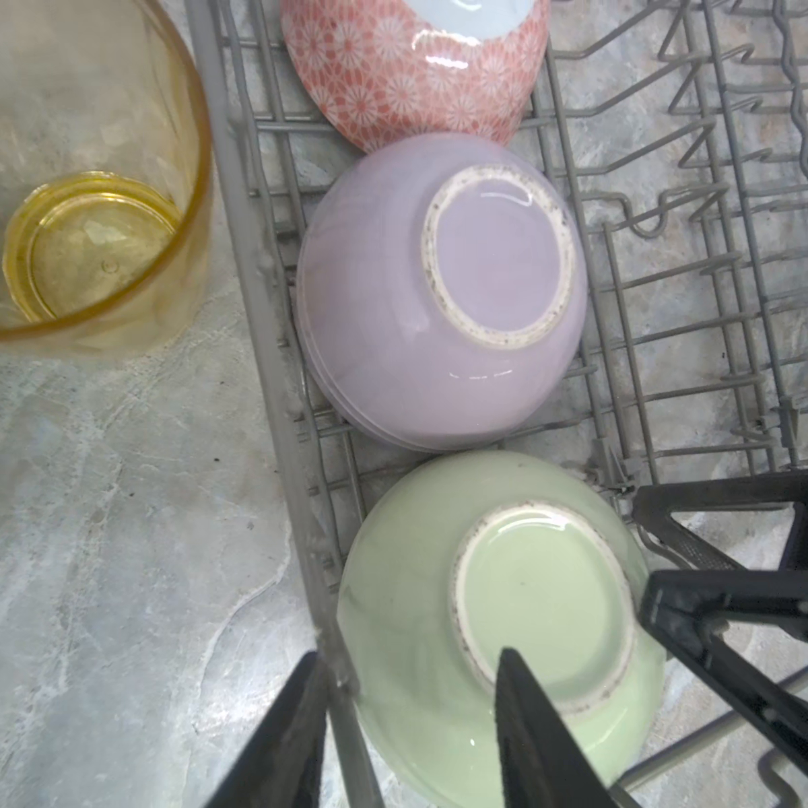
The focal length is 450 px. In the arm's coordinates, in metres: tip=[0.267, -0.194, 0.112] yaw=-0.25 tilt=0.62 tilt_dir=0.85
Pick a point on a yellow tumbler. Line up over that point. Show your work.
Yellow tumbler: pixel (7, 176)
Going straight down, the gripper lands at: (364, 611)
Offset right in the picture ≈ -0.117 m
Offset up in the picture ≈ 0.137 m
Picture right, in the arm's axes = (cos(yaw), sin(yaw)) = (cos(-0.25), sin(-0.25)) = (0.969, -0.247)
Picture up, in the arm's axes = (-sin(yaw), cos(yaw)) = (0.247, 0.969)
Move = offset right × picture right + offset up × picture up = -0.117 × (0.969, -0.247) + 0.137 × (0.247, 0.969) = (-0.080, 0.162) m
Target = tip + move = (0.267, -0.194) + (-0.080, 0.162) = (0.187, -0.032) m
Length of the move = √((-0.080)² + 0.162²) = 0.181 m
Already lined up (within 0.02 m)? 0.181 ≥ 0.02, so no
